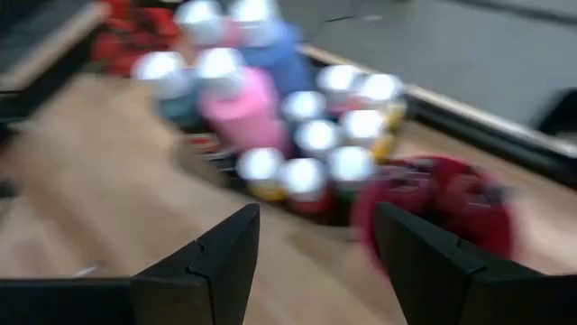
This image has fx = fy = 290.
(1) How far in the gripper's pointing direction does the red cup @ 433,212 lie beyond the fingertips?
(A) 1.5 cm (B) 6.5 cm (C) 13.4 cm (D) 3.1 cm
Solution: B
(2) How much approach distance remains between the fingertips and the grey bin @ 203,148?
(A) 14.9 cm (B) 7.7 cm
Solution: A
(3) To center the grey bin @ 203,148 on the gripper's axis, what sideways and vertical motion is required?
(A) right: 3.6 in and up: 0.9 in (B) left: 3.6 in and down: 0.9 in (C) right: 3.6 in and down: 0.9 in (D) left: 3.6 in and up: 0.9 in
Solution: B
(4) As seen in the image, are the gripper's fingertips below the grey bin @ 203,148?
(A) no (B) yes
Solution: B
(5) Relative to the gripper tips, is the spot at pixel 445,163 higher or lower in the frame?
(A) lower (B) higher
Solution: B
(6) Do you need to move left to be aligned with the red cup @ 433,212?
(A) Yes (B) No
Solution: B
